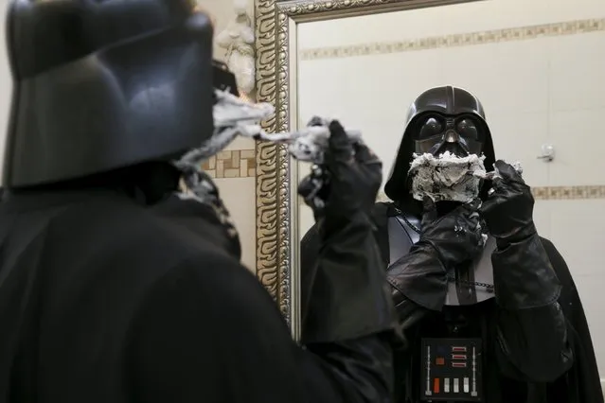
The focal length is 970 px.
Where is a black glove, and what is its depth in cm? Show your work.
Position in the image: (346, 250)
Edge pixels: (343, 129), (345, 339)
Apparent size = √((345 − 343)² + (339 − 129)²) = 210 px
Real size ≈ 32.0 cm
Depth = focal length × real size ÷ apparent size = 970 × 32.0 ÷ 210 = 147.8 cm
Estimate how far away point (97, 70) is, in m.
1.407
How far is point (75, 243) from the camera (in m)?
1.396
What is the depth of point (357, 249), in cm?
148.2
